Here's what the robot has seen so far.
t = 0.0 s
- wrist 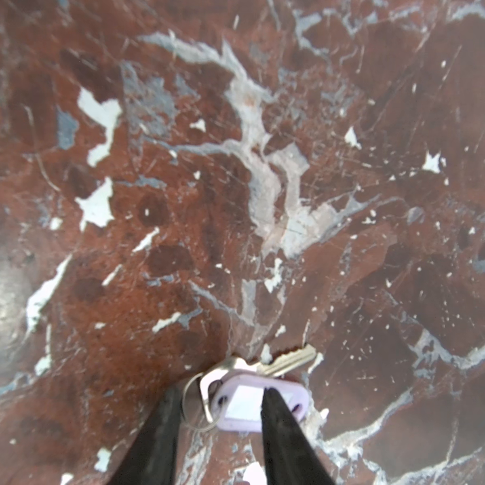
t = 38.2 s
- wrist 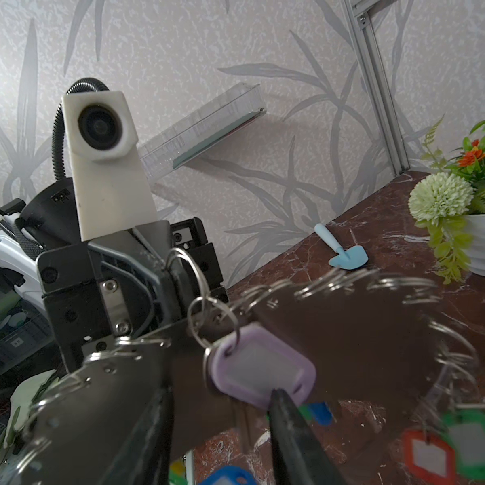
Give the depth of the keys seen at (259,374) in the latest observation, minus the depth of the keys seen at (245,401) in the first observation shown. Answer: -25 mm
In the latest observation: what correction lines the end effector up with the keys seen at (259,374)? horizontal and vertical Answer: right: 14 mm; up: 15 mm
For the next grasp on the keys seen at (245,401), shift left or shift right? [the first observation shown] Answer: right
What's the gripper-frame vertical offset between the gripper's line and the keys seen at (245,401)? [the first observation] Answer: down: 14 mm
